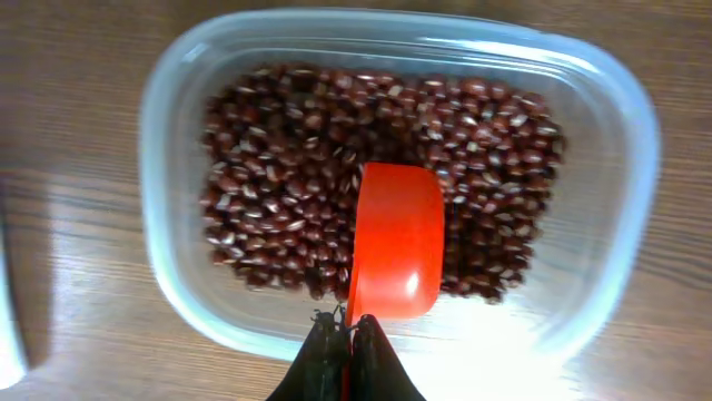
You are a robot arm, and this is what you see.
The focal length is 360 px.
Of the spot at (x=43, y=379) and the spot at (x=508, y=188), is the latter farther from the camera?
No.
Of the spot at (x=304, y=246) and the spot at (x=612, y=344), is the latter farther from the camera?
Yes.
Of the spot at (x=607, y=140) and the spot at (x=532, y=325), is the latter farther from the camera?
Yes.
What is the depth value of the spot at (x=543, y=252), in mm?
Around 192 mm.
